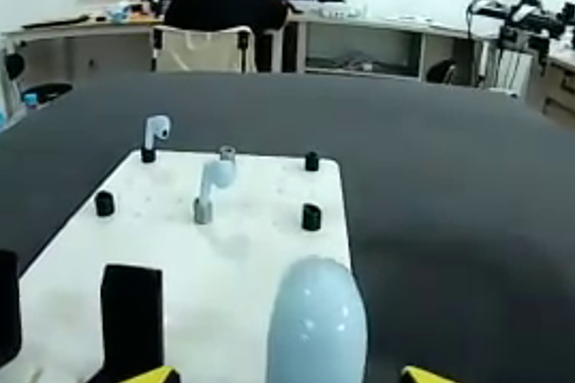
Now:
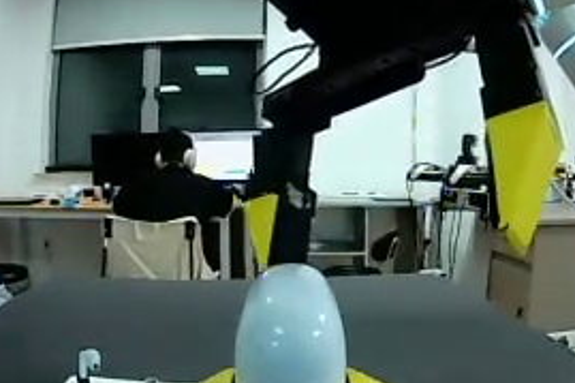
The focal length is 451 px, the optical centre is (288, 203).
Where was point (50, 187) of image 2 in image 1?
[96, 5]
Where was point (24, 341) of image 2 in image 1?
[79, 127]
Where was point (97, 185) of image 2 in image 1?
[145, 0]
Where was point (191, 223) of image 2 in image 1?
[244, 33]
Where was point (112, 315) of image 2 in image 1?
[170, 101]
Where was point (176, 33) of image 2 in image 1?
out of view
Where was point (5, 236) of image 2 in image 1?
[49, 58]
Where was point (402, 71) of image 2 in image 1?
moved
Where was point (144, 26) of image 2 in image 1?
out of view
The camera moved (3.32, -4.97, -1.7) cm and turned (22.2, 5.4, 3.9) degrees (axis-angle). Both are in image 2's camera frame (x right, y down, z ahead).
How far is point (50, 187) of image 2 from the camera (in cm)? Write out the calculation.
In image 1: (96, 5)
Lens distortion: too large to triangulate
Depth by eye ≈ 289.5 cm
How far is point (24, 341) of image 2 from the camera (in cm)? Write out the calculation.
In image 1: (79, 127)
Lens distortion: too large to triangulate
Depth by eye ≈ 40.6 cm
